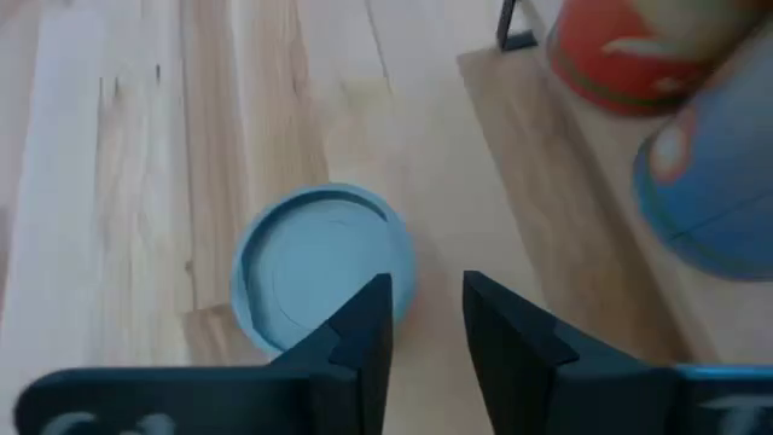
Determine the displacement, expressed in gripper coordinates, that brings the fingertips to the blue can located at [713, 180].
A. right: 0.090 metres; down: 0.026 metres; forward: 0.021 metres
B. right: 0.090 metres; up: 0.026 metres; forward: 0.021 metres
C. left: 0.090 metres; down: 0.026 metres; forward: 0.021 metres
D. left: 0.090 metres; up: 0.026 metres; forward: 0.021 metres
B
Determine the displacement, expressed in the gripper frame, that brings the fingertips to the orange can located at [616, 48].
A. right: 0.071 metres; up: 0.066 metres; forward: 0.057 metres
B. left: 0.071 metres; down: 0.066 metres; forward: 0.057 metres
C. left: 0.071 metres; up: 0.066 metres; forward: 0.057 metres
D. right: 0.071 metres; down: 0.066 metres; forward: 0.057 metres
A
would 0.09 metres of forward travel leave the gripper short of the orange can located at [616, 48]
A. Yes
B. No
B
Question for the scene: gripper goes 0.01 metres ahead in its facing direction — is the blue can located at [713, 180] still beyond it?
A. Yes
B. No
A
